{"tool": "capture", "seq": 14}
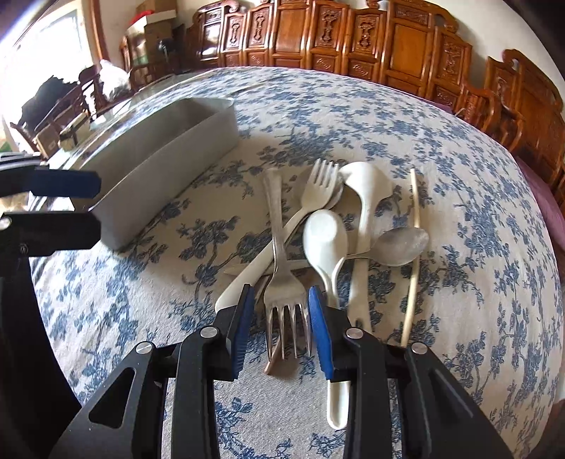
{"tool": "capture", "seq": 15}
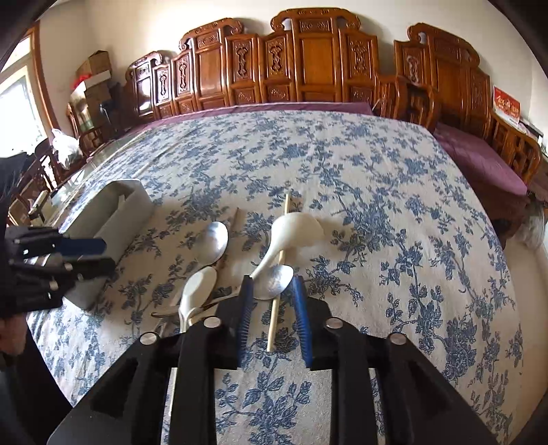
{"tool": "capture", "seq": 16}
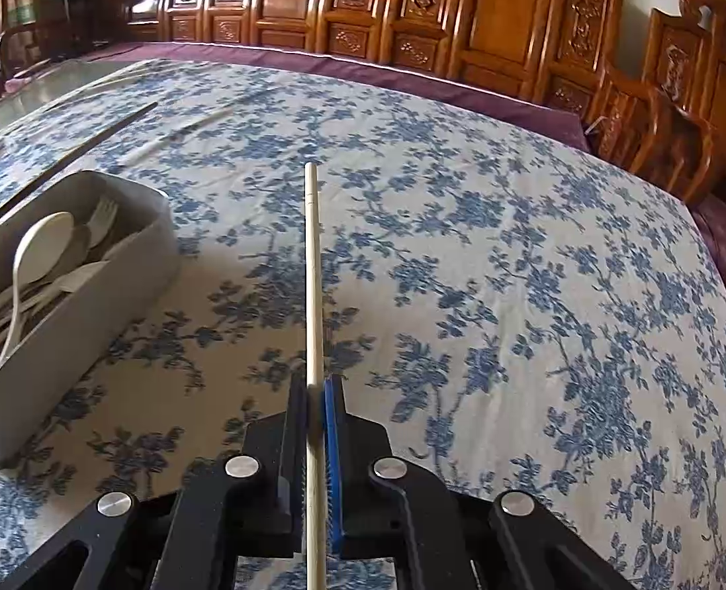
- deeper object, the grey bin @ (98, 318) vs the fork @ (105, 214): fork
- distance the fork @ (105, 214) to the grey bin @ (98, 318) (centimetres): 11.8
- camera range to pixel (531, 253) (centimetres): 33.6
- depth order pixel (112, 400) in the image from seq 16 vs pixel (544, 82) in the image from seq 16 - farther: pixel (544, 82) in the image from seq 16
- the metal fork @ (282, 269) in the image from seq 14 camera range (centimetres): 14.0
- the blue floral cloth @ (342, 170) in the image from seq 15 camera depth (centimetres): 31.0
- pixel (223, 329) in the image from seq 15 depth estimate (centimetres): 7.5
